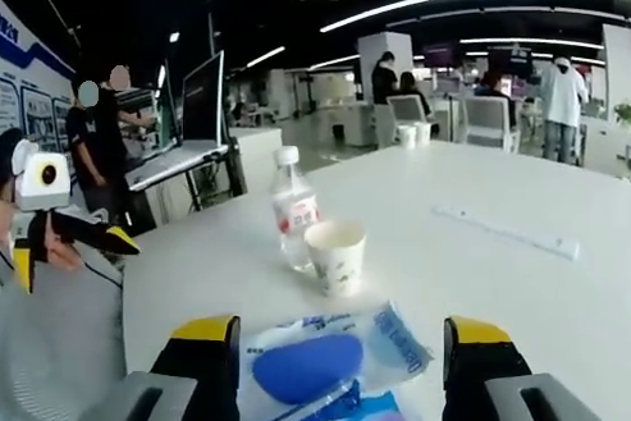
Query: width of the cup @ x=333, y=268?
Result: 2.3 inches
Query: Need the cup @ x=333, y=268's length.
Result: 3.8 inches
